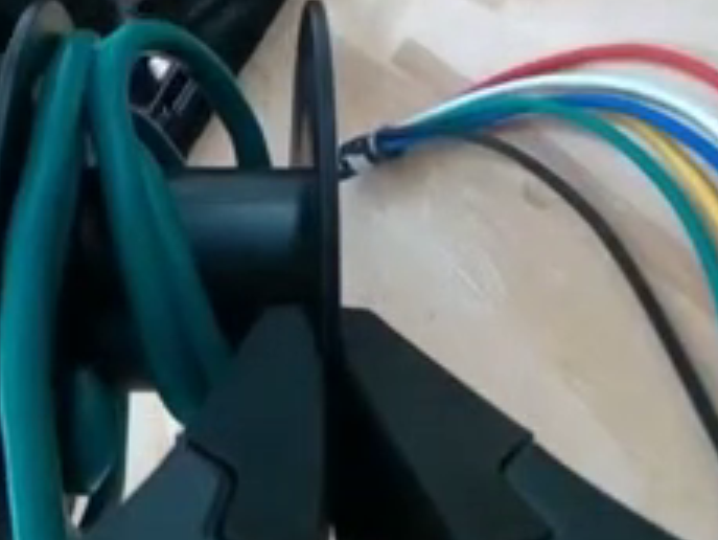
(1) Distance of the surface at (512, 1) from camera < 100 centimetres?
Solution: Yes
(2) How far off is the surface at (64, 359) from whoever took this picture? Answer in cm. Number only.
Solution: 11.6
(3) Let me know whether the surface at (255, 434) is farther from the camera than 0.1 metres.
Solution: No
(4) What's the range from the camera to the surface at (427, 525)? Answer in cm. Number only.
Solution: 7.1
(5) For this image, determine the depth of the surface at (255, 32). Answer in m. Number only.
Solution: 0.636
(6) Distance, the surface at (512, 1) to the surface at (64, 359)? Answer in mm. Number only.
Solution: 355
